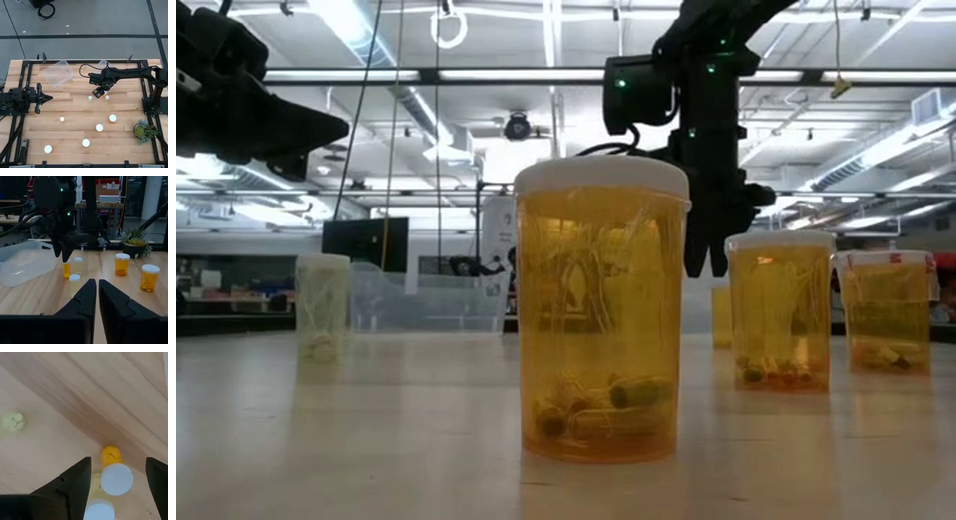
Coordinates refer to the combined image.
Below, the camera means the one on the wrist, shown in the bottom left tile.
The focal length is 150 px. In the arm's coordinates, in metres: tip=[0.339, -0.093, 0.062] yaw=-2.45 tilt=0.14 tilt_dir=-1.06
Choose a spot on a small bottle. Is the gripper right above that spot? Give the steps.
Small bottle: pixel (116, 479)
Where the gripper would land: (113, 438)
Gap right in the image ~ 0.000 m
Gap up in the image ~ -0.018 m
Image right, in the arm's axes = (cos(yaw), sin(yaw)) = (cos(-2.45), sin(-2.45)) = (-0.770, -0.638)
Image up, in the arm's axes = (-sin(yaw), cos(yaw)) = (0.638, -0.770)
Move = gap right * image right + gap up * image up = 0.000 * (-0.770, -0.638) + (-0.018) * (0.638, -0.770) = (-0.011, 0.014) m
New position = tip + move = (0.339, -0.093) + (-0.011, 0.014) = (0.328, -0.079) m
Distance to move = sqrt((-0.011)**2 + 0.014**2) = 0.018 m
Lined up (within 0.02 m)? 0.018 < 0.02, so yes
